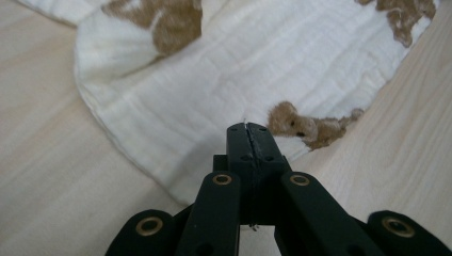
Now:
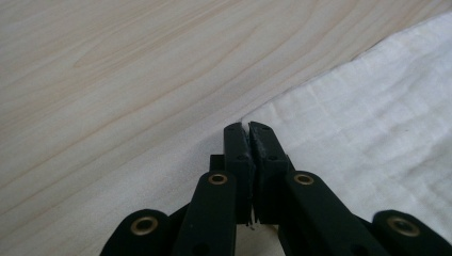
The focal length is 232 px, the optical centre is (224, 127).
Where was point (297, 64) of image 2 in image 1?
out of view
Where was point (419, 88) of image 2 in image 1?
out of view
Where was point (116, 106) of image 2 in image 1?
out of view
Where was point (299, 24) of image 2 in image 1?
out of view
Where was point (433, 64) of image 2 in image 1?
out of view
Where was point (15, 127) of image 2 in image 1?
out of view
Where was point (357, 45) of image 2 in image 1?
out of view
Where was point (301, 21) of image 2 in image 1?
out of view
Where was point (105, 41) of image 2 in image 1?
out of view
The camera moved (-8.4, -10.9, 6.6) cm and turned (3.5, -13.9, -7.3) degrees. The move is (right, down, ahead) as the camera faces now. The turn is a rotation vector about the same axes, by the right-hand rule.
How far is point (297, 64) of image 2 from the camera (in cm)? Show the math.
Match in image 1: out of view, so can't triangulate
Estimated depth ≈ 13.6 cm
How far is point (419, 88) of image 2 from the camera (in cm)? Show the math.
Match in image 1: out of view, so can't triangulate
Estimated depth ≈ 12.6 cm
